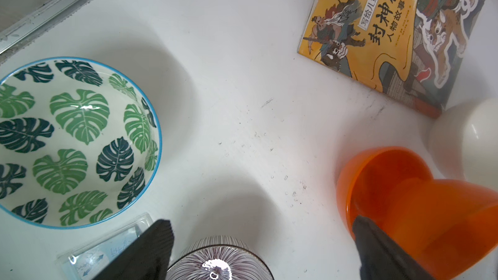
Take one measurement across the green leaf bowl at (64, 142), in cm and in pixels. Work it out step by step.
Real size ≈ 12.1 cm
Opposite edges: (66, 57), (66, 228)
Size in the image = 228 − 57 = 171 px
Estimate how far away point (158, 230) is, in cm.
8.6
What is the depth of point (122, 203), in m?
0.168
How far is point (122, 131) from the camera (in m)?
0.204
